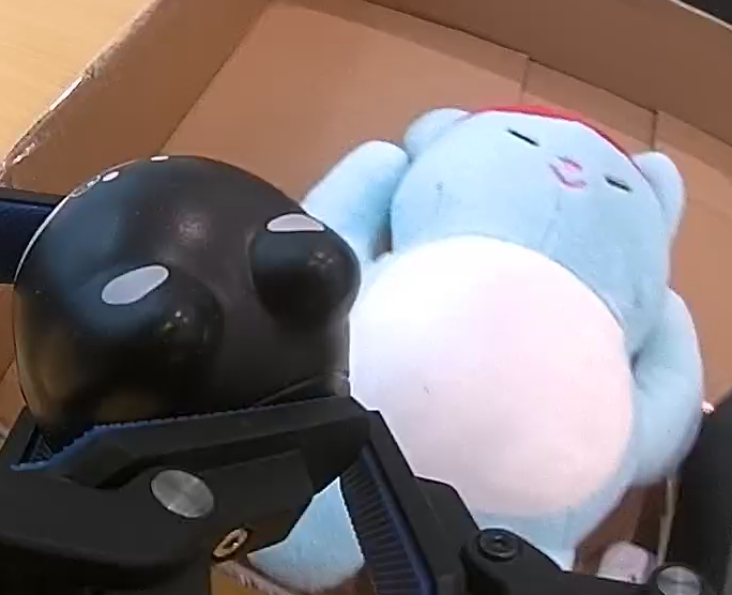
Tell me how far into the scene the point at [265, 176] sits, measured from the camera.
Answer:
12.4 inches
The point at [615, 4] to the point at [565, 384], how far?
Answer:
10.1 inches
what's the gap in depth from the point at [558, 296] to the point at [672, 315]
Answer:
1.9 inches
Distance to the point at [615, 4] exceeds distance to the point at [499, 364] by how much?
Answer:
5.9 inches
